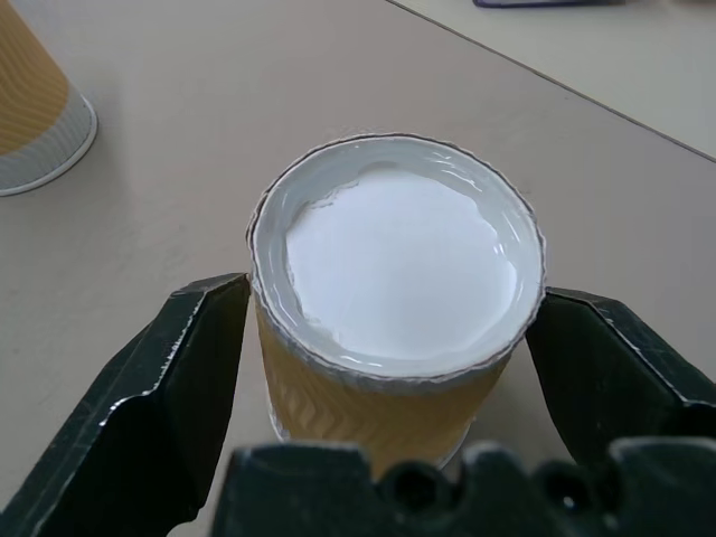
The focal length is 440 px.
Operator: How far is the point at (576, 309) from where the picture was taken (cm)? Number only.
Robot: 8.1
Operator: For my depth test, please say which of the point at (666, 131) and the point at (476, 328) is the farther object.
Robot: point at (666, 131)
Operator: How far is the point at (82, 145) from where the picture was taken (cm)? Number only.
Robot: 19.9
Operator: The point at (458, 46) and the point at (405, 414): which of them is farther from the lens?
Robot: point at (458, 46)
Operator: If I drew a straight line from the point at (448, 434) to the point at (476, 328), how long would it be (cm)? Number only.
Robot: 2.8
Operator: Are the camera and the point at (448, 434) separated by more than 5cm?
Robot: Yes
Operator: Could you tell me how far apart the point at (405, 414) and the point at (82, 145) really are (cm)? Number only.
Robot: 19.6
